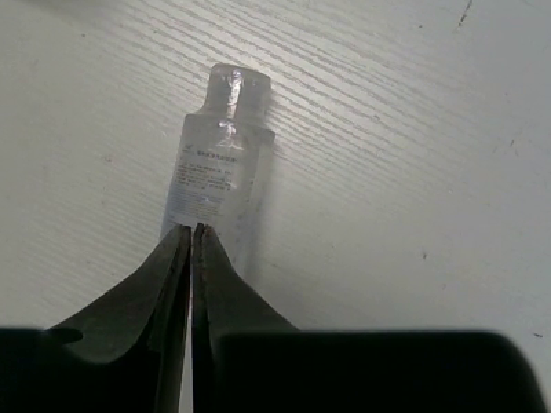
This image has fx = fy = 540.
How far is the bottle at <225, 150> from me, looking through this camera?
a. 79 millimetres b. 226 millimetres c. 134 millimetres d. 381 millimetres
b
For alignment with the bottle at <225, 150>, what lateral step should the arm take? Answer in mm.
right: 10 millimetres
